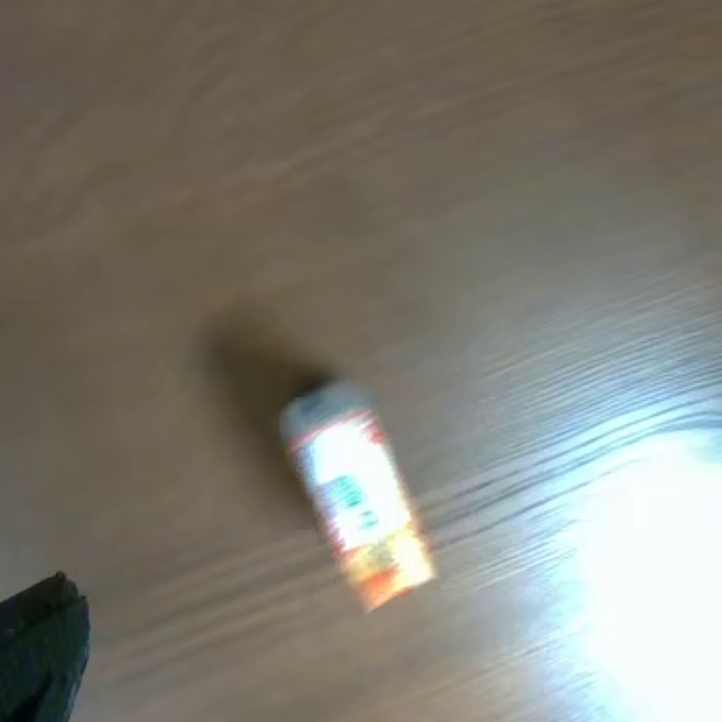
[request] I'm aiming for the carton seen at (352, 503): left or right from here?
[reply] Left.
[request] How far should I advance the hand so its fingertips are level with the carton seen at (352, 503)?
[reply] 0.122 meters.
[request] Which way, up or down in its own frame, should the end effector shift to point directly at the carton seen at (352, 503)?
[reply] Down.
